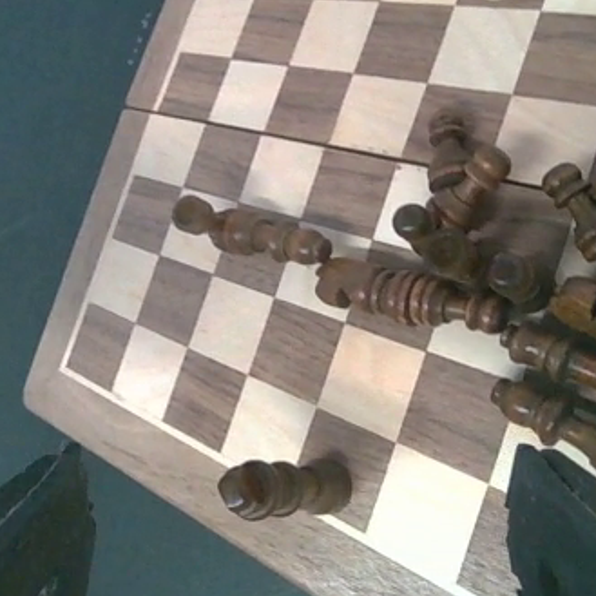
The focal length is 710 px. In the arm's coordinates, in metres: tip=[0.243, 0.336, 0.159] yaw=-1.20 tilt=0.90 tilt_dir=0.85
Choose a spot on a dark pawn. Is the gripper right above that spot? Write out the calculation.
Dark pawn: pixel (259, 488)
Going straight down, the gripper lands at: (527, 482)
Offset right in the picture: about -0.061 m
Offset up in the picture: about -0.001 m
Picture right, in the arm's axes = (cos(yaw), sin(yaw)) = (cos(-1.20), sin(-1.20)) = (0.362, -0.932)
Picture up, in the arm's axes = (-sin(yaw), cos(yaw)) = (0.932, 0.362)
Move = offset right * picture right + offset up * picture up = -0.061 * (0.362, -0.932) + (-0.001) * (0.932, 0.362) = (-0.023, 0.056) m
Goal = tip + move = (0.243, 0.336) + (-0.023, 0.056) = (0.220, 0.392) m
Length of the move = sqrt((-0.023)^2 + 0.056^2) = 0.061 m
Lined up (within 0.02 m)? 0.061 >= 0.02, so no
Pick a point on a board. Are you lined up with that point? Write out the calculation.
Board: pixel (308, 75)
Going straight down, the gripper lands at: (527, 482)
Offset right in the picture: about -0.066 m
Offset up in the picture: about 0.149 m
Picture right, in the arm's axes = (cos(yaw), sin(yaw)) = (cos(-1.20), sin(-1.20)) = (0.362, -0.932)
Picture up, in the arm's axes = (-sin(yaw), cos(yaw)) = (0.932, 0.362)
Move = offset right * picture right + offset up * picture up = -0.066 * (0.362, -0.932) + 0.149 * (0.932, 0.362) = (0.115, 0.115) m
Goal = tip + move = (0.243, 0.336) + (0.115, 0.115) = (0.358, 0.451) m
Length of the move = sqrt(0.115^2 + 0.115^2) = 0.163 m
Lined up (within 0.02 m)? 0.163 >= 0.02, so no
